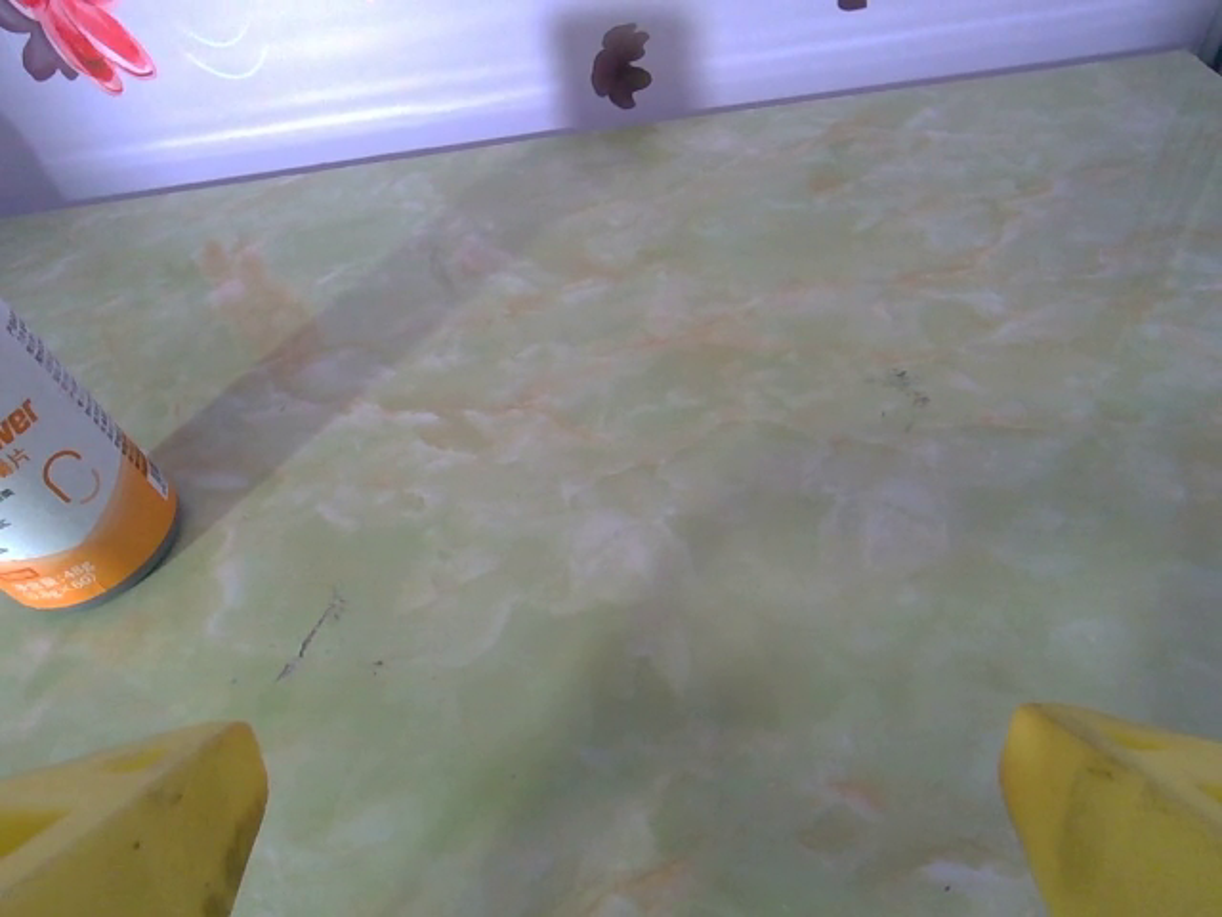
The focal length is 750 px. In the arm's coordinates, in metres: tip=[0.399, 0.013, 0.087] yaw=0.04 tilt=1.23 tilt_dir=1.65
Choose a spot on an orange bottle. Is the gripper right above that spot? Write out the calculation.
Orange bottle: pixel (58, 516)
Where the gripper would land: (682, 916)
Gap right in the image ≈ -0.158 m
Gap up in the image ≈ 0.092 m
Image right, in the arm's axes = (cos(yaw), sin(yaw)) = (cos(0.04), sin(0.04)) = (0.999, 0.040)
Image up, in the arm's axes = (-sin(yaw), cos(yaw)) = (-0.040, 0.999)
Move = gap right × image right + gap up × image up = -0.158 × (0.999, 0.040) + 0.092 × (-0.040, 0.999) = (-0.162, 0.086) m
New position = tip + move = (0.399, 0.013) + (-0.162, 0.086) = (0.237, 0.099) m
Distance to move = √((-0.162)² + 0.086²) = 0.183 m
Lined up (within 0.02 m)? 0.183 ≥ 0.02, so no
